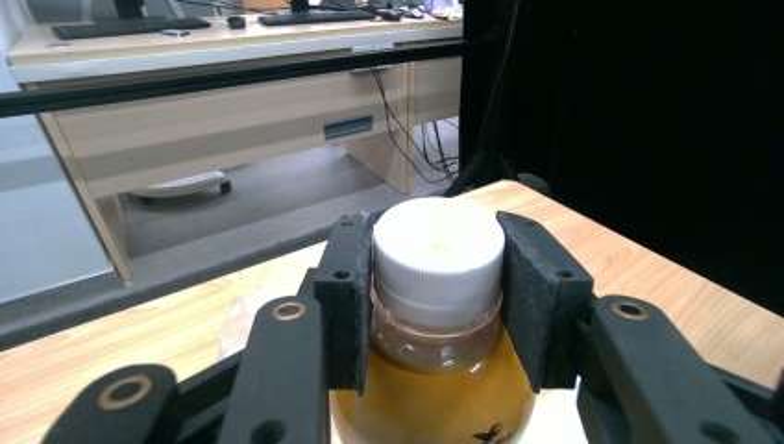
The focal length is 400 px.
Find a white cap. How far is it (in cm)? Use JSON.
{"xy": [437, 234], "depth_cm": 9.4}
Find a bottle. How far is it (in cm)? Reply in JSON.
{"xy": [448, 393], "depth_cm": 8.9}
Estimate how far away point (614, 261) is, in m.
0.528
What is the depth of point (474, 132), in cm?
157.9
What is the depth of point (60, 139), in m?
1.111
